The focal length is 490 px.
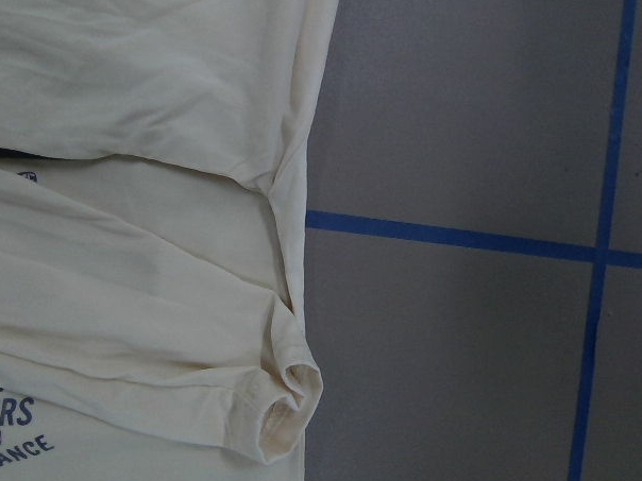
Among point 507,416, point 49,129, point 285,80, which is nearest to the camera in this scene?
point 49,129

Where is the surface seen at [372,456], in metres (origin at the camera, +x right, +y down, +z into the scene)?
(0.030, 0.125, 0.286)

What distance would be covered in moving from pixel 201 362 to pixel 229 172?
0.103 m

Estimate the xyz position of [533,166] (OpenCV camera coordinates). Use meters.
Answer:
(0.132, -0.046, 0.308)

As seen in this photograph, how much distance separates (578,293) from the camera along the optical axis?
31.7cm

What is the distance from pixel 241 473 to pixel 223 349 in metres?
0.069

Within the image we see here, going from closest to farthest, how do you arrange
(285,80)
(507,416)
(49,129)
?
(49,129) < (285,80) < (507,416)

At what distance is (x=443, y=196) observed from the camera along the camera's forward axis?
294 mm

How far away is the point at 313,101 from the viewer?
0.275 metres

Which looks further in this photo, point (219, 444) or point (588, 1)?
point (588, 1)

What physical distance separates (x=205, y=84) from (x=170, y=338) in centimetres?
13.5

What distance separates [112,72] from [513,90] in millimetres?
231

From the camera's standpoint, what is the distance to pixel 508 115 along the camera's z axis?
30.4 centimetres

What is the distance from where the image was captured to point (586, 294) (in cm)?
31.8

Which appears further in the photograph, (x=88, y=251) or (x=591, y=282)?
(x=591, y=282)

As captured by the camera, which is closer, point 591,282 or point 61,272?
point 61,272

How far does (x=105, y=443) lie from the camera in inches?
9.94

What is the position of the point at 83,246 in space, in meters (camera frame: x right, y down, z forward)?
(-0.120, 0.003, 0.249)

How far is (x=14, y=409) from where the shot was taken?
0.787ft

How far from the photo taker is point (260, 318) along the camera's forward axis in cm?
27.0

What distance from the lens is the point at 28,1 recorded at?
242 mm

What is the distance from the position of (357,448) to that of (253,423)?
0.064 m

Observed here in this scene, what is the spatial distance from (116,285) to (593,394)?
0.300 meters
